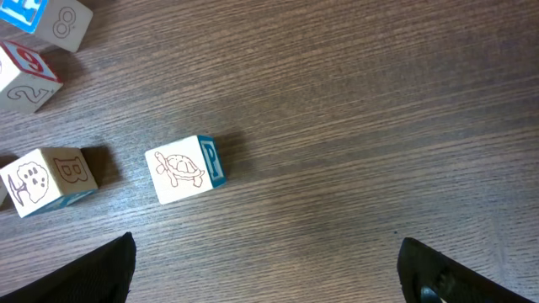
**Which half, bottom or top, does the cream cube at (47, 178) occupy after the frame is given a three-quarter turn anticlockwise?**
Top

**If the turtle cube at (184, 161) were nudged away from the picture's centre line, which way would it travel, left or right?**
Left

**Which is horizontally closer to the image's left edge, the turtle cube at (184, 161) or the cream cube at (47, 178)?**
The cream cube

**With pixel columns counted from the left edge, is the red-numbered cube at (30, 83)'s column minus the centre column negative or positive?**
Negative

